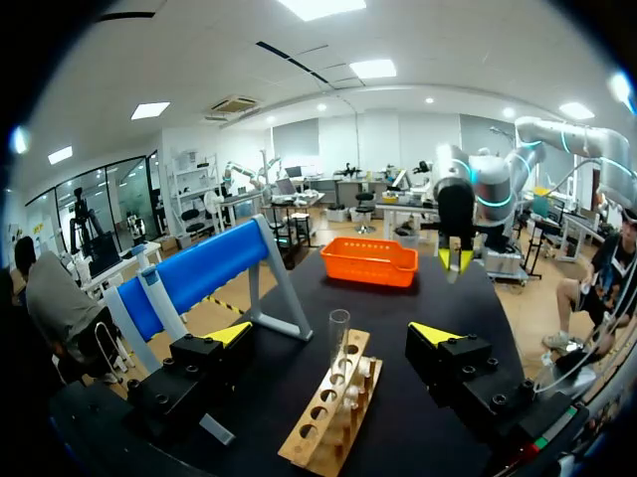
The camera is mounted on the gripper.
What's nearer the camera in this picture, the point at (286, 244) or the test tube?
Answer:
In this photo, of the point at (286, 244) and the test tube, the one closer to the camera is the test tube.
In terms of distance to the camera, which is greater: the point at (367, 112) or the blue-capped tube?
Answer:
I'd need a view that shows the blue-capped tube, and this one doesn't.
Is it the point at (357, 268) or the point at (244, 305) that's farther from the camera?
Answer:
Of the point at (357, 268) and the point at (244, 305), the one sitting further away is the point at (244, 305).
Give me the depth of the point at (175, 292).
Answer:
The distance from the camera to the point at (175, 292) is 21 centimeters.
